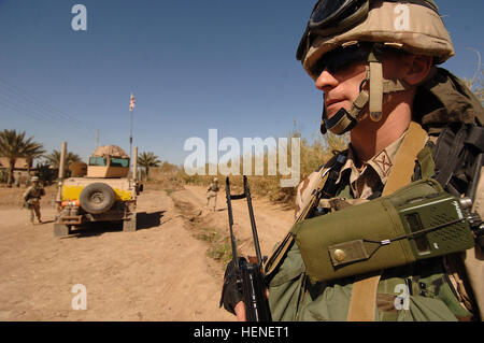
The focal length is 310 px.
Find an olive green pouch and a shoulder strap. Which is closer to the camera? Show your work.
Olive green pouch: at (365, 234), depth ≈ 41.8 cm
Shoulder strap: at (393, 184), depth ≈ 49.3 cm
Comparison: 41.8 < 49.3
Closer to the camera: olive green pouch
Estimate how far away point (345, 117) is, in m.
0.56
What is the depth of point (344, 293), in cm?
45.3
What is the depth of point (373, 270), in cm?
42.3
